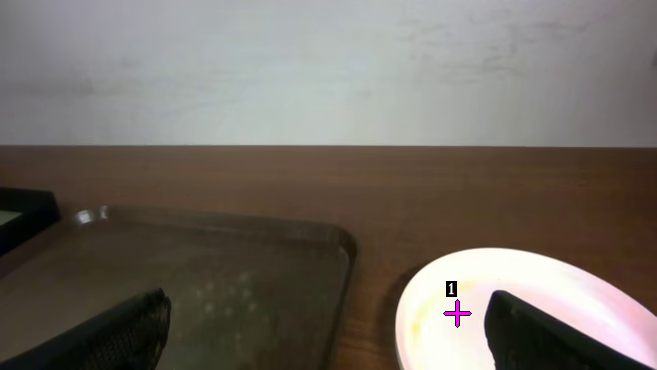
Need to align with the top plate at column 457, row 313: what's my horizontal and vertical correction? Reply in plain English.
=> 11.2cm to the right and 14.8cm down, then it's aligned.
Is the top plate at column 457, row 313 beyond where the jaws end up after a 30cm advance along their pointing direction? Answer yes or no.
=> No
